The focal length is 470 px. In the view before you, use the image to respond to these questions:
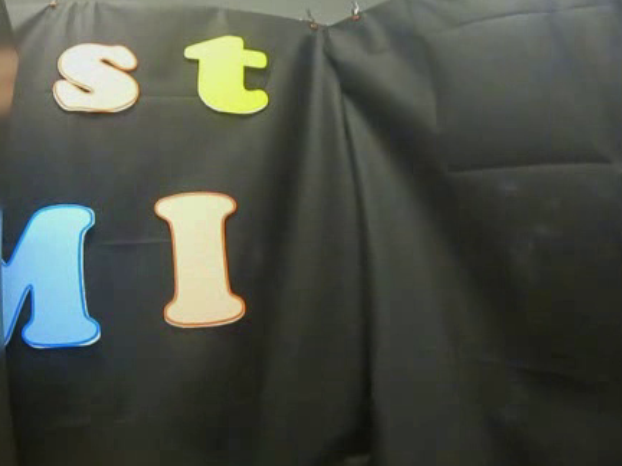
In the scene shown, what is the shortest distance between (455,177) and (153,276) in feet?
2.136

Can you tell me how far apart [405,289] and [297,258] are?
0.239m

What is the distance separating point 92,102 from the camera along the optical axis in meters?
0.922

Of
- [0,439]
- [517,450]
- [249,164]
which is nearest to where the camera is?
[0,439]

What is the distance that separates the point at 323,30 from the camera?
1242mm

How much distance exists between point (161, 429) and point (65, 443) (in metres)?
0.206

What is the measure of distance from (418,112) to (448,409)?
698 millimetres

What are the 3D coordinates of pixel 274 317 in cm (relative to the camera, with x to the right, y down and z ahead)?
(-7.6, 20.1, 95.4)

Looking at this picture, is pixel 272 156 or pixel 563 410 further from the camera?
pixel 272 156

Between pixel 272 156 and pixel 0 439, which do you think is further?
pixel 272 156

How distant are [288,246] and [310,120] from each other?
369 mm

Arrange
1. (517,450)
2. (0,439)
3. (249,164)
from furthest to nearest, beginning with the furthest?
(249,164), (517,450), (0,439)

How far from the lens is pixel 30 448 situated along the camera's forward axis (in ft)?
2.261

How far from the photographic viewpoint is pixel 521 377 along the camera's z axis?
74.3cm

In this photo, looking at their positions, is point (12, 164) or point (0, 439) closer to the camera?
point (0, 439)

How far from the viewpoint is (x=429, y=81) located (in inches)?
37.98

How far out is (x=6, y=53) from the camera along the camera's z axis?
0.625m

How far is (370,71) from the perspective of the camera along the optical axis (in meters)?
1.099

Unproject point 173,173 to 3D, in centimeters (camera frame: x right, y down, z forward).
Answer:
(-28.3, -15.4, 95.8)

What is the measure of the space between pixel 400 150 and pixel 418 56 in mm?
268

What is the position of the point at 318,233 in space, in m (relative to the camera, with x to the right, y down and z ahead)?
(0.018, 0.001, 1.008)

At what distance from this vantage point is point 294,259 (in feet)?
3.239

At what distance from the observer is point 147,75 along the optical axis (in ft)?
3.307
